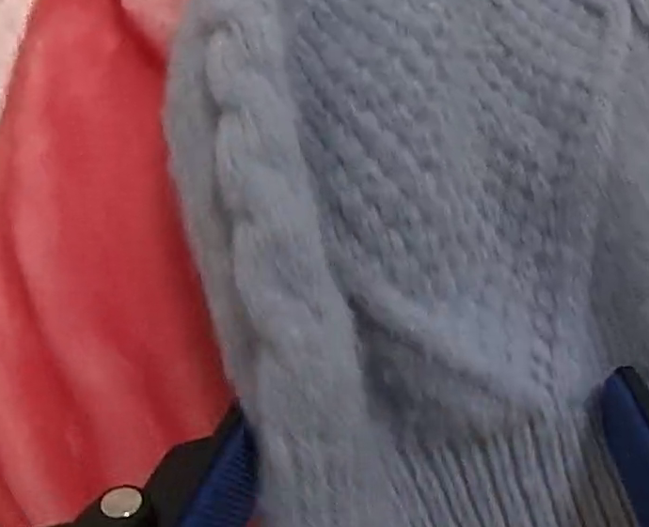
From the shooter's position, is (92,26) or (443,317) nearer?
(443,317)

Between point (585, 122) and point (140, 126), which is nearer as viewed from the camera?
point (585, 122)

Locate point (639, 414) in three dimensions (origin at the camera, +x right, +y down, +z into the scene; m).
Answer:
(0.054, 0.028, 0.089)

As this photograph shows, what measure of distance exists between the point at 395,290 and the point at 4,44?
15.4 cm

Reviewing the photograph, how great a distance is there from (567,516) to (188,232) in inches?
3.69

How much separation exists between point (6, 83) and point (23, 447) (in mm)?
106

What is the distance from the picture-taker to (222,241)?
111 millimetres

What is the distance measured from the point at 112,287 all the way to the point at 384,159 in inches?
2.62

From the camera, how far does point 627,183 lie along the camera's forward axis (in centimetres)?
10.5

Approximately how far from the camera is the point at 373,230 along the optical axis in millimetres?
114

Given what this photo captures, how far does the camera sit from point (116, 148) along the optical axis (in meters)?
0.134

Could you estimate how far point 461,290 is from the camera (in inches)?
4.40

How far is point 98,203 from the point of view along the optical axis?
5.18 inches

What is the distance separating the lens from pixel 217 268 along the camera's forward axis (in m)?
0.111

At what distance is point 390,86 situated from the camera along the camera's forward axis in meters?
0.118

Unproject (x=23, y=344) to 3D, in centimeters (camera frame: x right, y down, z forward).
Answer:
(-7.6, 2.0, 13.0)

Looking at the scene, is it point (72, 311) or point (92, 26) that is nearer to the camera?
point (72, 311)

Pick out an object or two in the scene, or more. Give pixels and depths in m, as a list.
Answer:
- lavender cardigan (548, 101): 0.112 m
